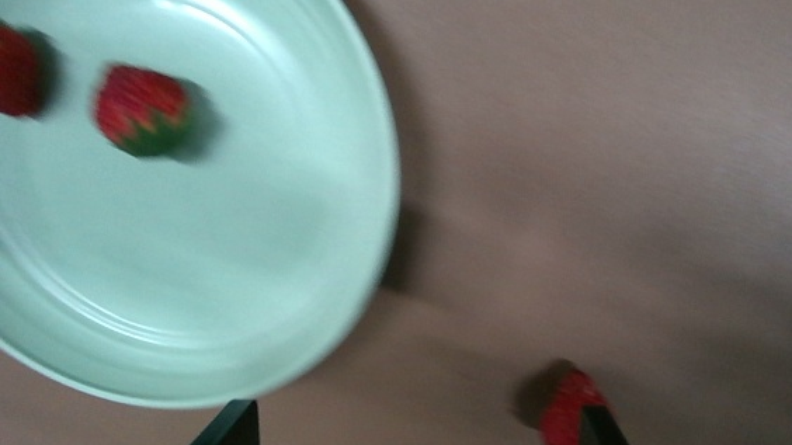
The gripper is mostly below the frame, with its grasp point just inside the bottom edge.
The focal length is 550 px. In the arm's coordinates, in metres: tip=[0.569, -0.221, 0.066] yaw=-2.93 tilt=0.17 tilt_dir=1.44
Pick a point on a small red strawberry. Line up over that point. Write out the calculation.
Small red strawberry: pixel (576, 392)
Spot straight below the gripper: (439, 332)
Error right in the picture ≈ 0.057 m
Error up in the picture ≈ -0.021 m
Picture right, in the arm's axes = (cos(yaw), sin(yaw)) = (cos(-2.93), sin(-2.93)) = (-0.978, -0.210)
Picture up, in the arm's axes = (-sin(yaw), cos(yaw)) = (0.210, -0.978)
Move = error right × picture right + error up × picture up = 0.057 × (-0.978, -0.210) + (-0.021) × (0.210, -0.978) = (-0.060, 0.009) m
Target = tip + move = (0.569, -0.221) + (-0.060, 0.009) = (0.509, -0.212) m
Distance to move = √((-0.060)² + 0.009²) = 0.061 m
Lined up already (within 0.02 m)? 0.061 ≥ 0.02, so no
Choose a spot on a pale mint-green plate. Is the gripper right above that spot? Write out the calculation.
Pale mint-green plate: pixel (191, 278)
Spot straight below the gripper: (439, 332)
Error right in the picture ≈ -0.104 m
Error up in the picture ≈ 0.026 m
Picture right, in the arm's axes = (cos(yaw), sin(yaw)) = (cos(-2.93), sin(-2.93)) = (-0.978, -0.210)
Picture up, in the arm's axes = (-sin(yaw), cos(yaw)) = (0.210, -0.978)
Move = error right × picture right + error up × picture up = -0.104 × (-0.978, -0.210) + 0.026 × (0.210, -0.978) = (0.107, -0.004) m
Target = tip + move = (0.569, -0.221) + (0.107, -0.004) = (0.676, -0.225) m
Distance to move = √(0.107² + (-0.004)²) = 0.107 m
Lined up (within 0.02 m)? 0.107 ≥ 0.02, so no
